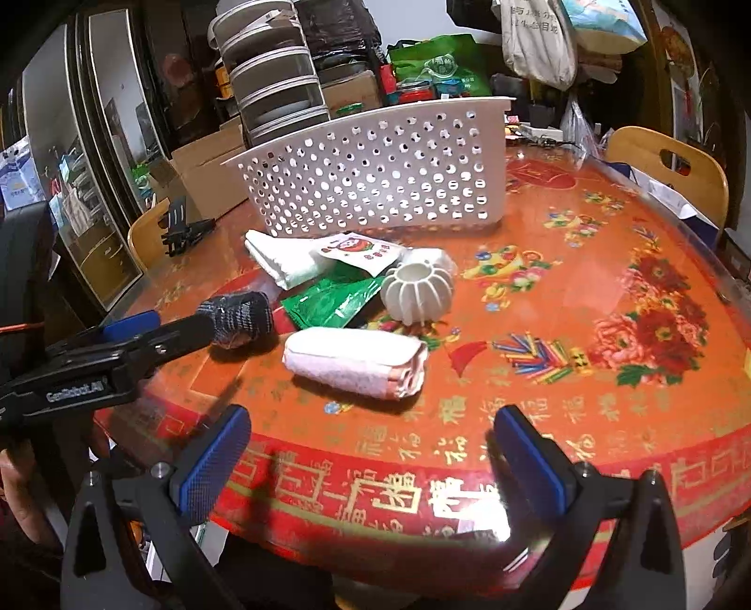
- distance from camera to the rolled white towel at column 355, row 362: 0.135m
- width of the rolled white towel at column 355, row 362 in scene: 0.032m
